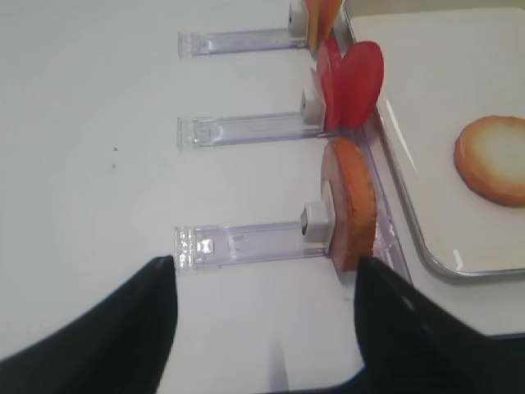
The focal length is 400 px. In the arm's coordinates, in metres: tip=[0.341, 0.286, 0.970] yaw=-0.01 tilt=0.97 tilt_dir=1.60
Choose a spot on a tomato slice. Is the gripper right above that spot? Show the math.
Tomato slice: at (363, 63)
Where the gripper would land: (276, 377)
Error right in the image ≈ 0.085 m
Error up in the image ≈ 0.240 m
Image right, in the arm's axes = (cos(yaw), sin(yaw)) = (cos(-0.01), sin(-0.01)) = (1.000, -0.010)
Image up, in the arm's axes = (-sin(yaw), cos(yaw)) = (0.010, 1.000)
Move = error right × image right + error up × image up = 0.085 × (1.000, -0.010) + 0.240 × (0.010, 1.000) = (0.087, 0.239) m
Target = tip + move = (0.341, 0.286) + (0.087, 0.239) = (0.428, 0.525) m
Length of the move = √(0.087² + 0.239²) = 0.254 m
Lined up (within 0.02 m)? 0.254 ≥ 0.02, so no
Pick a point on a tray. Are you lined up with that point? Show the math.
Tray: at (454, 70)
Where the gripper would land: (276, 377)
Error right in the image ≈ 0.207 m
Error up in the image ≈ 0.310 m
Image right, in the arm's axes = (cos(yaw), sin(yaw)) = (cos(-0.01), sin(-0.01)) = (1.000, -0.010)
Image up, in the arm's axes = (-sin(yaw), cos(yaw)) = (0.010, 1.000)
Move = error right × image right + error up × image up = 0.207 × (1.000, -0.010) + 0.310 × (0.010, 1.000) = (0.210, 0.308) m
Target = tip + move = (0.341, 0.286) + (0.210, 0.308) = (0.551, 0.594) m
Length of the move = √(0.210² + 0.308²) = 0.373 m
Lined up (within 0.02 m)? 0.373 ≥ 0.02, so no
